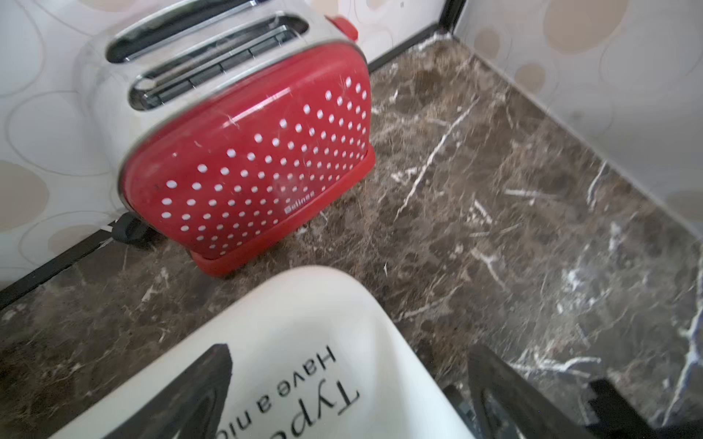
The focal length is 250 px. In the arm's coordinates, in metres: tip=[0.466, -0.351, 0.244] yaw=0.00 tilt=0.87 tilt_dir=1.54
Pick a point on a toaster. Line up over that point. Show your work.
Toaster: at (247, 163)
Going straight down, the gripper lands at: (341, 337)
Offset right in the picture ~ -0.084 m
Offset up in the picture ~ 0.132 m
Picture right, in the arm's axes = (cos(yaw), sin(yaw)) = (cos(0.00), sin(0.00)) = (1.000, 0.000)
Picture up, in the arm's axes = (-sin(yaw), cos(yaw)) = (0.000, 1.000)
Move = offset right * picture right + offset up * picture up = -0.084 * (1.000, 0.000) + 0.132 * (0.000, 1.000) = (-0.084, 0.132) m
Goal = tip + move = (0.466, -0.351) + (-0.084, 0.132) = (0.382, -0.219) m
Distance to move = sqrt((-0.084)**2 + 0.132**2) = 0.156 m
Lined up before the move (within 0.02 m)? 0.156 >= 0.02, so no
